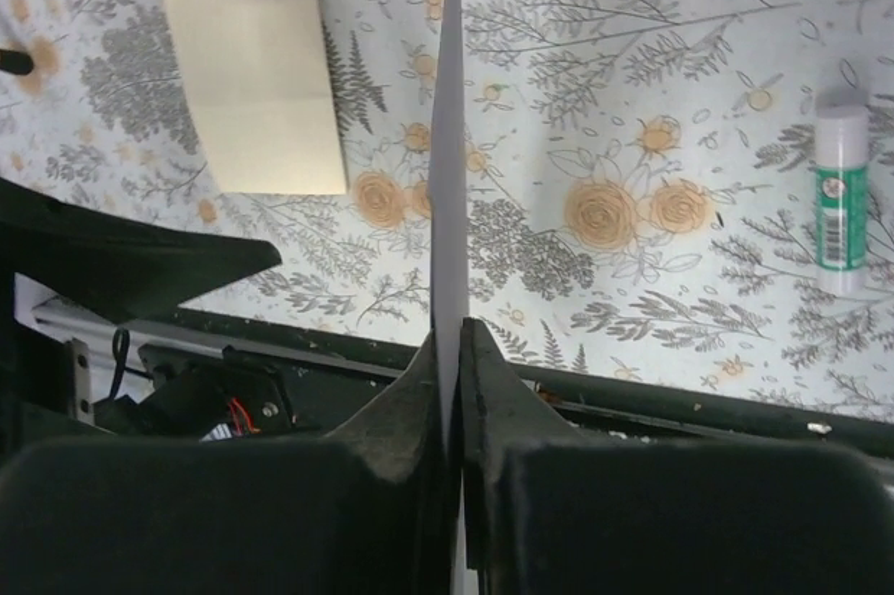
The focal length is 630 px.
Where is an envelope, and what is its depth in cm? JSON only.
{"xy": [244, 26], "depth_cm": 36.0}
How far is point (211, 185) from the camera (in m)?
0.48
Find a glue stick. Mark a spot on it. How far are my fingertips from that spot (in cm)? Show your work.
Where the fingertips would meet: at (461, 333), depth ≈ 14.9 cm
Glue stick: at (842, 133), depth ≈ 25.1 cm
Forward = object depth - fingertip depth = 25.1 - 14.9 = 10.2 cm
Right of the fingertips ≈ 15.5 cm
Down from the fingertips ≈ -6.8 cm
Distance = √(forward² + right² + down²) = √(10.2² + 15.5² + (-6.8)²) = 19.8 cm
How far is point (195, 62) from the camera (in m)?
0.38
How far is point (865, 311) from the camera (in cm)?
29.6
